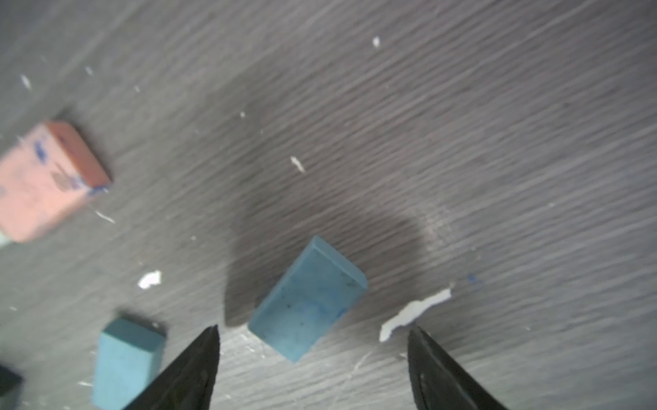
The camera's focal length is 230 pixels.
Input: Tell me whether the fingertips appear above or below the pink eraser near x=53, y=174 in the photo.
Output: below
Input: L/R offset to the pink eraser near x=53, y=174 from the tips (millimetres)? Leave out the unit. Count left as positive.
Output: +94
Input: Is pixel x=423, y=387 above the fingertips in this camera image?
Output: no
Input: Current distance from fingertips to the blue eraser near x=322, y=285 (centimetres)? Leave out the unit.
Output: 2.8
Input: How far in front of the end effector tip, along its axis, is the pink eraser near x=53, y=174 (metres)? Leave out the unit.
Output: 0.014
